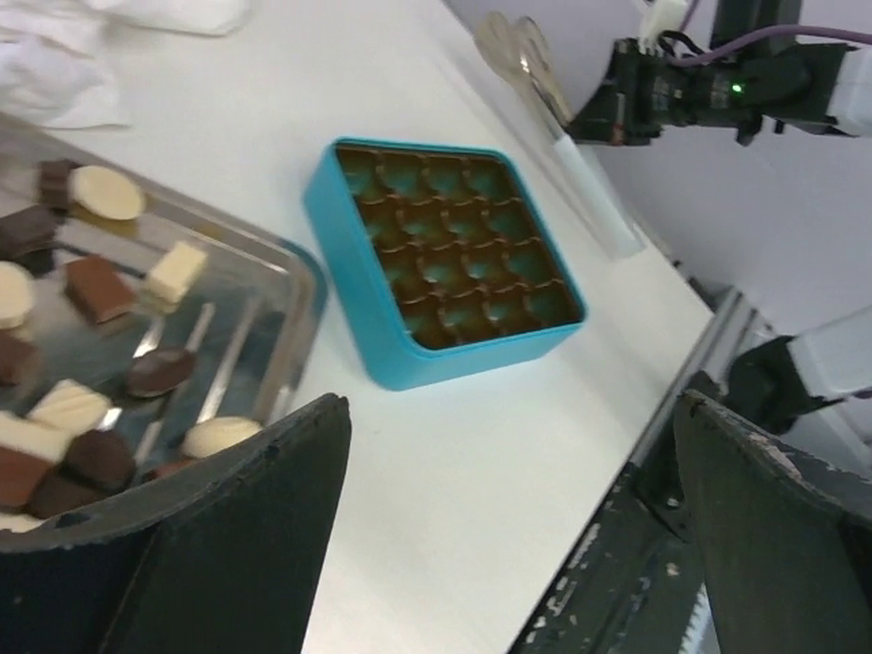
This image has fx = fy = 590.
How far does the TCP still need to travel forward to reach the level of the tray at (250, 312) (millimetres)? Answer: ~174 mm
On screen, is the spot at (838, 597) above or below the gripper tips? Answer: below
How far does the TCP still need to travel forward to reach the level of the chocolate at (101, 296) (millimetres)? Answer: ~141 mm
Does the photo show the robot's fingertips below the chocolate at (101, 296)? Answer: yes
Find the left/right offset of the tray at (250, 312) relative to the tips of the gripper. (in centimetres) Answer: 17.3 cm to the left
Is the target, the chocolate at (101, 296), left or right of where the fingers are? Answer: left
